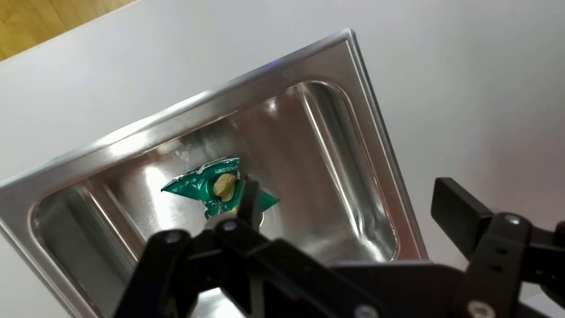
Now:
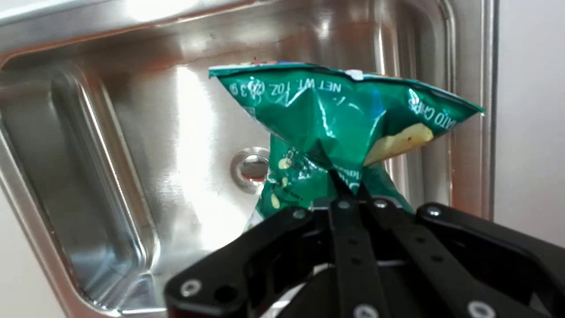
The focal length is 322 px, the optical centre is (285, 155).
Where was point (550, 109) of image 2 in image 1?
[420, 131]
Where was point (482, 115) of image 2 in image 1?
[382, 145]
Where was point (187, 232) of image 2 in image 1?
hidden
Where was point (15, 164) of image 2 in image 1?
[61, 272]
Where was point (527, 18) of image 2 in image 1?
[389, 85]
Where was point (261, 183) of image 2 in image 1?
hidden
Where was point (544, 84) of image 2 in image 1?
[411, 118]
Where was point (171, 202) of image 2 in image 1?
hidden
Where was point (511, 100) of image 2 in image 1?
[396, 132]
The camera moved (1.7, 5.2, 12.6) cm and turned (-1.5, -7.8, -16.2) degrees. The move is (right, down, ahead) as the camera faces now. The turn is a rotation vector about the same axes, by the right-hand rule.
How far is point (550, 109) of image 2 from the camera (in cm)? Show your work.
Same point in image 1: (420, 131)
Lens distortion: small
Corrected for the turn = (420, 131) rotated by (1.5, 7.8, 16.2) degrees = (477, 169)
Shift in x = 477 - 550 = -73 px
Pixels from centre = 477 - 285 = 192 px
Depth = (focal length * move right - pixels from centre * move ahead) / shift = (322 * 1.7 - 192 * 12.6) / (-73) = (547.4 - 2419.2) / (-73) = -1871.8 / (-73) = 25.6 cm
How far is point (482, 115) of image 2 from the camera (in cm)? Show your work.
Same point in image 1: (382, 145)
Lens distortion: small
Corrected for the turn = (382, 145) rotated by (1.5, 7.8, 16.2) degrees = (432, 171)
Shift in y = 171 - 115 = 56 px
Pixels from centre = 171 - 155 = 16 px
Depth = (focal length * move down - pixels from centre * move ahead) / shift = (322 * 5.2 - 16 * 12.6) / 56 = (1674.4 - 201.6) / 56 = 1472.8 / 56 = 26.3 cm
